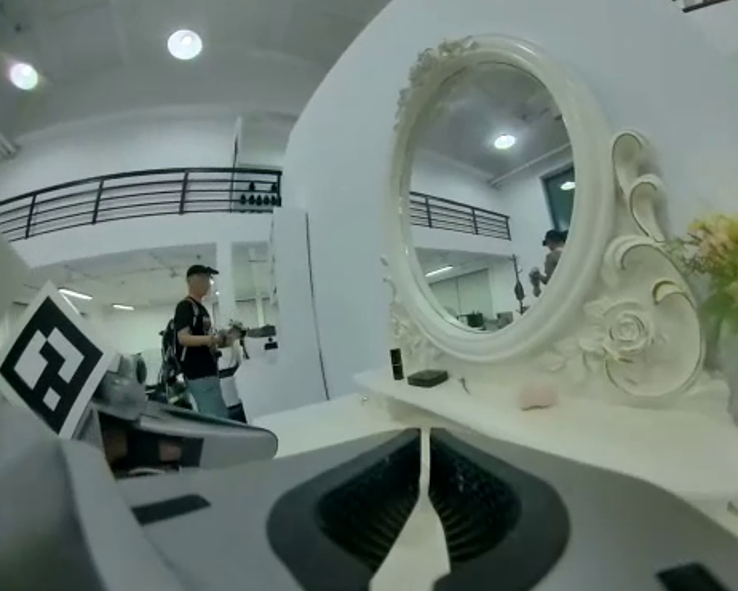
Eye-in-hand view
- The surface at column 248, row 171 is it farther from camera than the surface at column 309, row 294?
[A] No
[B] Yes
- [B]
- Which is nearer in depth, the surface at column 580, row 481 or the surface at column 307, row 424?
[A] the surface at column 580, row 481
[B] the surface at column 307, row 424
- [A]
- Could you tell me how far apart the surface at column 476, row 238 and the surface at column 309, row 294 really are?
[A] 150 cm
[B] 96 cm
- [A]
- What distance is the surface at column 489, row 435 from the camera at?
[A] 50 cm
[B] 35 cm
[C] 24 cm
[D] 74 cm
- [C]
- Could you estimate how far the surface at column 476, row 315 is from the camera?
[A] 43 cm
[B] 21 cm
- [A]
- How far from the surface at column 248, row 171 is the surface at column 307, row 424?
[A] 444 cm
[B] 897 cm
- [A]
- From where this photo was taken, how far away is the surface at column 476, row 238?
[A] 43 cm
[B] 28 cm
- [A]
